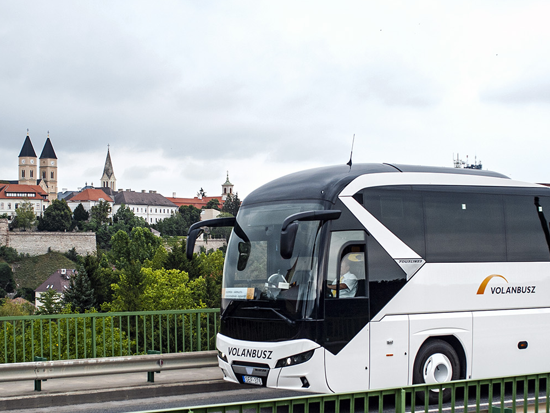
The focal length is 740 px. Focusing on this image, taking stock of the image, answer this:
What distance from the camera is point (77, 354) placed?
12.9 metres

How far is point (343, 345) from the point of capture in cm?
987

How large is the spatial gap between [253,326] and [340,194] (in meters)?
2.23

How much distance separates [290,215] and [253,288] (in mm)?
1184

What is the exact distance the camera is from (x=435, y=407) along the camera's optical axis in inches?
271

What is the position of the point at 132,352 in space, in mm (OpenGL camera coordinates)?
(-2934, -3015, -15140)

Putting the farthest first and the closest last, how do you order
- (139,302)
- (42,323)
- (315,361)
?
1. (139,302)
2. (42,323)
3. (315,361)

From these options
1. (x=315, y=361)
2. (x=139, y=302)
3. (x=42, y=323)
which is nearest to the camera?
(x=315, y=361)

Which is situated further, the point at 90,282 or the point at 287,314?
the point at 90,282

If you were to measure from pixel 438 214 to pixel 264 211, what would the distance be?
8.59 feet

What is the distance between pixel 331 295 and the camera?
990 centimetres

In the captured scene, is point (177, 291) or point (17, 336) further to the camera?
point (177, 291)

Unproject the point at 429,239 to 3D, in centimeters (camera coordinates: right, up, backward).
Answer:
(231, -50, -1088)

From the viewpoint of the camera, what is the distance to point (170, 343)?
1582cm

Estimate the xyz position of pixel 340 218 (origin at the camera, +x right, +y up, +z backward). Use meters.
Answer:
(0.91, -0.17, -10.17)

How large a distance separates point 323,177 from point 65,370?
17.1 feet

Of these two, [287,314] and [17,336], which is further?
[17,336]

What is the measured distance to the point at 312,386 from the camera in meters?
9.73

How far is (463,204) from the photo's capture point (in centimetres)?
1139

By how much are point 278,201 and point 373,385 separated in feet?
9.80

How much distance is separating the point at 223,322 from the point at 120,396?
1.92m

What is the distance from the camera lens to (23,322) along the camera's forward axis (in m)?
12.2

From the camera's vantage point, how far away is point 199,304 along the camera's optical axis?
56.2 m
